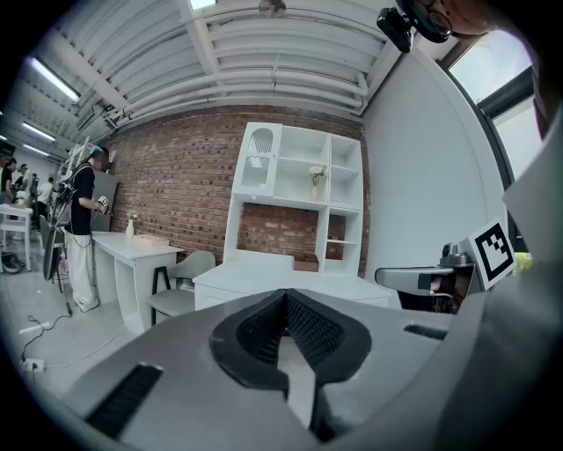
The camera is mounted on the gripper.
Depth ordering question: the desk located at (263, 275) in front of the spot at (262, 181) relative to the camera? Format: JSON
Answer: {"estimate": true}
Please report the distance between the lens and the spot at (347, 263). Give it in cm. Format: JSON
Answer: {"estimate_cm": 101.6}
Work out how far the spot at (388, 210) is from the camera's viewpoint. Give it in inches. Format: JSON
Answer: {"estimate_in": 40.0}
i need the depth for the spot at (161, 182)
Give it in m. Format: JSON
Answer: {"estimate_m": 1.220}
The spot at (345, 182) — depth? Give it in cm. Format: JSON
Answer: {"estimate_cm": 114.2}
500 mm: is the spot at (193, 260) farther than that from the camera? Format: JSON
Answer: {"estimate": true}
